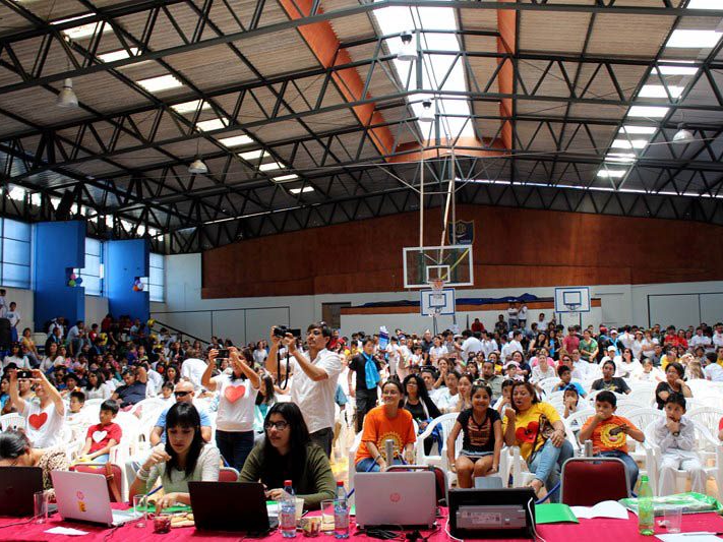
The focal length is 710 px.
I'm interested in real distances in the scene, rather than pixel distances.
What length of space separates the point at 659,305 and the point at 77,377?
67.4 feet

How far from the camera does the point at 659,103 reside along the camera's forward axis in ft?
46.3

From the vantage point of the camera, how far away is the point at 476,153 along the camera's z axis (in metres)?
22.6

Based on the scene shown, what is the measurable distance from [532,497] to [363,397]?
619 cm

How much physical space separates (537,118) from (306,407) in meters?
14.2

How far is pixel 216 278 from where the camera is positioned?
29118mm

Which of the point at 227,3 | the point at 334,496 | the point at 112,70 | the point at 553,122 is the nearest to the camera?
the point at 334,496

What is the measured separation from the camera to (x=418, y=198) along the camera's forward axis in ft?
90.0

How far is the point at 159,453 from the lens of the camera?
13.3ft

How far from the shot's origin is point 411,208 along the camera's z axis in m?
27.7

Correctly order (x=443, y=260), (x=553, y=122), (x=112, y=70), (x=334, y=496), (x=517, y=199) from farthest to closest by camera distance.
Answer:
(x=517, y=199), (x=443, y=260), (x=553, y=122), (x=112, y=70), (x=334, y=496)

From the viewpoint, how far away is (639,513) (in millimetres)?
3208

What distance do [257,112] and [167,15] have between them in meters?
5.70

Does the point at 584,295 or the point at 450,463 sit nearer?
the point at 450,463

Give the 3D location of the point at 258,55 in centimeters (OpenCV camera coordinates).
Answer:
(-198, -415, 1371)

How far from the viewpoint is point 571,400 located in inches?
293

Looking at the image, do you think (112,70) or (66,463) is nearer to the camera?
(66,463)

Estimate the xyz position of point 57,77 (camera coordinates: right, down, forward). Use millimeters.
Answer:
(-4653, -2957, 10954)

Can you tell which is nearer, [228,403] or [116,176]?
[228,403]

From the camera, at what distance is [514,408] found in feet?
20.4

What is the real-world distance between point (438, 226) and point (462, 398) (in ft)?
66.0

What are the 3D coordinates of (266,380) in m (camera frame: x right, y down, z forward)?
(-0.89, 1.03, 6.71)

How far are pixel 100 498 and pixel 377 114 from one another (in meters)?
17.1
